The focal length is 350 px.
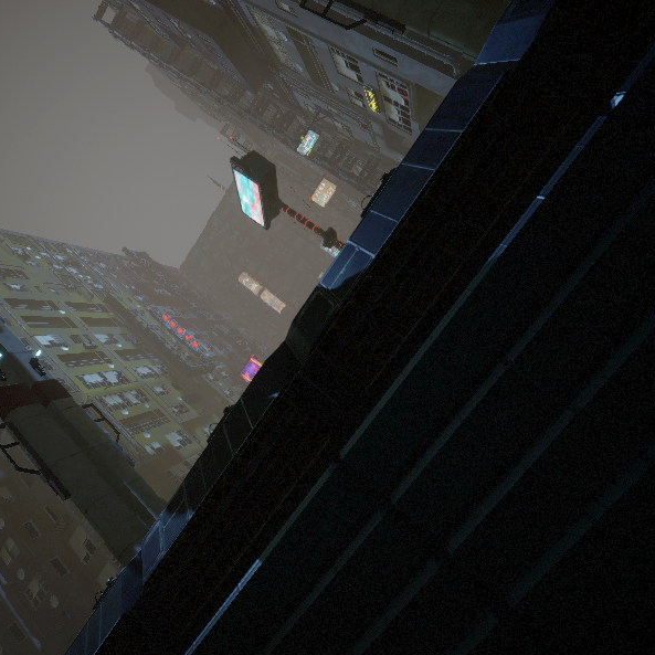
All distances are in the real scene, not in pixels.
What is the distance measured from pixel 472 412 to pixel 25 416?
14.0 metres

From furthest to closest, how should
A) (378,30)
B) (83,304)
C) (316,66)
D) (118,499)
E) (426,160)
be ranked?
(83,304) > (316,66) > (378,30) > (118,499) > (426,160)

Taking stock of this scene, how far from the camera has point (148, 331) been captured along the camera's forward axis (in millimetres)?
42008

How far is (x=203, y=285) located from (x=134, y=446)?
52113 millimetres

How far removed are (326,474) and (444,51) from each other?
16802mm

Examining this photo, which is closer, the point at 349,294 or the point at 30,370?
the point at 349,294

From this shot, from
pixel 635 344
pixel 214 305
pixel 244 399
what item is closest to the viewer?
pixel 635 344

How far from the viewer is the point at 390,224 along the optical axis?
5.76 meters

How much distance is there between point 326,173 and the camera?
48.0m

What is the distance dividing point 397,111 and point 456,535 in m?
21.0

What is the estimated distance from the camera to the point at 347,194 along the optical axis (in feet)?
146

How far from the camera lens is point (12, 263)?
3950cm

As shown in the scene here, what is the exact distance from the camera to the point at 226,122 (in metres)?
51.9

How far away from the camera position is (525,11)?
5.33 metres

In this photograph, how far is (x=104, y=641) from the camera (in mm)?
7411

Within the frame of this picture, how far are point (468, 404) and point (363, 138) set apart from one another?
26787mm

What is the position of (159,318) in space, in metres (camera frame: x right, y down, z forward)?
(-24.20, -1.31, 50.28)

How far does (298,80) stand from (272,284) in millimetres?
49109

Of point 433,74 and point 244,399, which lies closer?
point 244,399

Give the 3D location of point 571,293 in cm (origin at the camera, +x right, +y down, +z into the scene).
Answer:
(308, -44, 453)

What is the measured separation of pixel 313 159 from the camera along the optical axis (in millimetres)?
31602

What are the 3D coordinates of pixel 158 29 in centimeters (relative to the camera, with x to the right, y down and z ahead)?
(-1449, -2553, 2923)

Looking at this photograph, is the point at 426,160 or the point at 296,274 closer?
the point at 426,160
